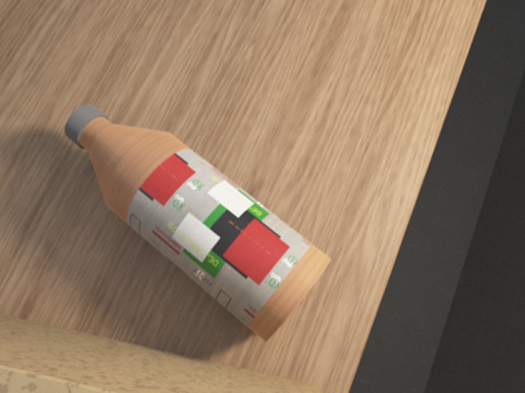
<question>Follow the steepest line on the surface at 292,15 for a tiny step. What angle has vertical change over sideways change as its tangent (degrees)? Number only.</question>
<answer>0</answer>
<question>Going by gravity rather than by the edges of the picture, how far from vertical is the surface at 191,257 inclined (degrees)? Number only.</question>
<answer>44</answer>
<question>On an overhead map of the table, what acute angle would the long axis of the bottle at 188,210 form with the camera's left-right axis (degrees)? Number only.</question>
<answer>39</answer>
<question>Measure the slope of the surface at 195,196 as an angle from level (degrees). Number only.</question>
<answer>9</answer>
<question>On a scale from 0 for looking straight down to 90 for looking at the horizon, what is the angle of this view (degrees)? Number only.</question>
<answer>16</answer>
